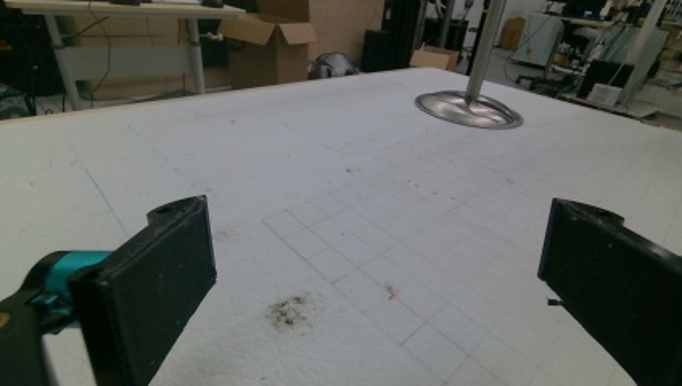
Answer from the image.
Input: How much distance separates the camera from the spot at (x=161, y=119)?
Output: Around 37.5 centimeters.
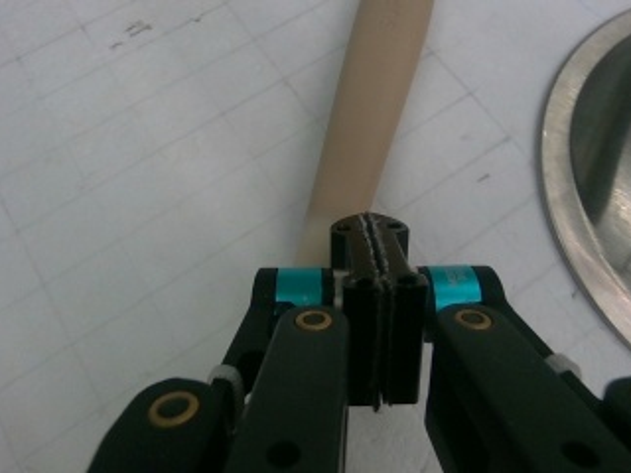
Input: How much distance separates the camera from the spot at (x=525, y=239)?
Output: Around 12.7 centimeters.
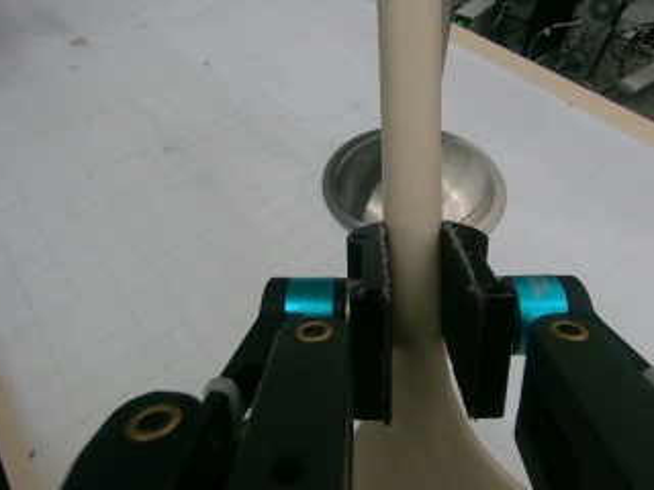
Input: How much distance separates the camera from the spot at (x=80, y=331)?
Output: Around 28.8 centimeters.
